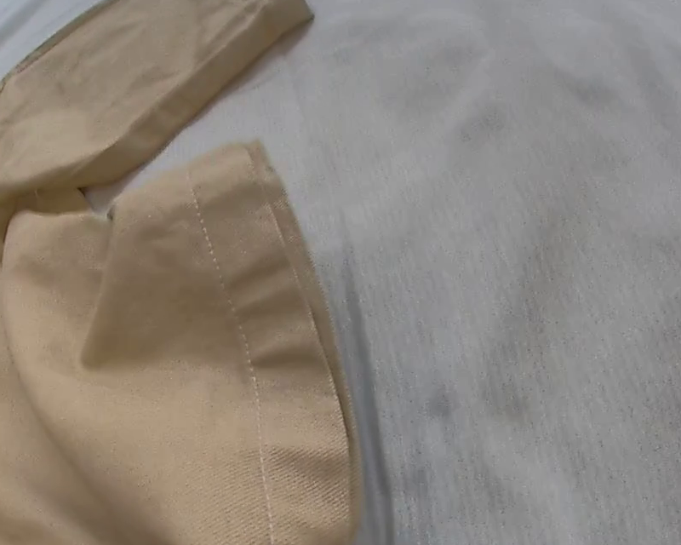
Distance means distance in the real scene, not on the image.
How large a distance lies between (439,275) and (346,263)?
0.110 ft

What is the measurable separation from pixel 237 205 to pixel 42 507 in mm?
128

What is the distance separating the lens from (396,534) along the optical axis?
0.114m

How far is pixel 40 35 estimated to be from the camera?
418 millimetres

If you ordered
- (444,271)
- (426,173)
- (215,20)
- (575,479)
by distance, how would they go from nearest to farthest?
(575,479) < (444,271) < (426,173) < (215,20)

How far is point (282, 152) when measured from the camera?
8.10 inches

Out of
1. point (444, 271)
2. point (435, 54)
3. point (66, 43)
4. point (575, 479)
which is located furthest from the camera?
point (66, 43)

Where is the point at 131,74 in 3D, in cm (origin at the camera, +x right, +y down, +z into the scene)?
(-13.0, -13.9, 27.7)

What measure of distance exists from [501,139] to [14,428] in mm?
228

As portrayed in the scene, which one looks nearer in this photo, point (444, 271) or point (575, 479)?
point (575, 479)

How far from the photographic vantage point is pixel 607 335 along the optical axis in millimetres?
132

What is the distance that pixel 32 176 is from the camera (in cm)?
20.8

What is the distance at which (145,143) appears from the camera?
224mm

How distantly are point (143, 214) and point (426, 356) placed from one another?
9.6cm

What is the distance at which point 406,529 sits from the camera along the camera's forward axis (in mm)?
114

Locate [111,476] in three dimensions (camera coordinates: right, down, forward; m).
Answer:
(-0.056, 0.048, 0.091)

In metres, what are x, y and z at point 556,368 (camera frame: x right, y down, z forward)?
(0.067, 0.025, 0.130)

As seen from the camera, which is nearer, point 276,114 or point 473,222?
point 473,222

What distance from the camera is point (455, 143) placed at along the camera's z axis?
183 mm

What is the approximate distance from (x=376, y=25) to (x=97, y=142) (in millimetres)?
159

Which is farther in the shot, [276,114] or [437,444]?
[276,114]

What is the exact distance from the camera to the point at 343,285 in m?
0.162

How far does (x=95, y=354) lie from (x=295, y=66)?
0.181m
